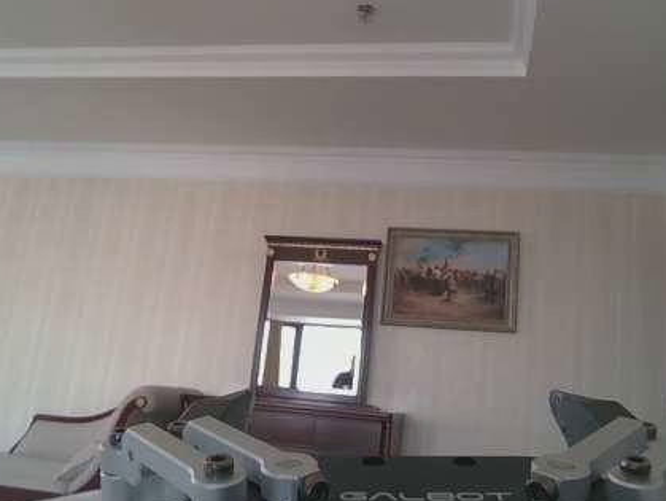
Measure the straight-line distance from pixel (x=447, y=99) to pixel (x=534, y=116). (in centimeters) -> About 48.6 cm.
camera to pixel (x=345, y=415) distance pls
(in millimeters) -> About 3085 mm.
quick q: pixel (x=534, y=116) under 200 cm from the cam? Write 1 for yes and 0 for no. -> 0
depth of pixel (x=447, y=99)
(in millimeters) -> About 3110 mm.
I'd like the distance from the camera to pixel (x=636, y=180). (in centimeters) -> About 346.9 cm.
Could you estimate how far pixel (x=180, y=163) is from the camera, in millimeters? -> About 4144 mm.
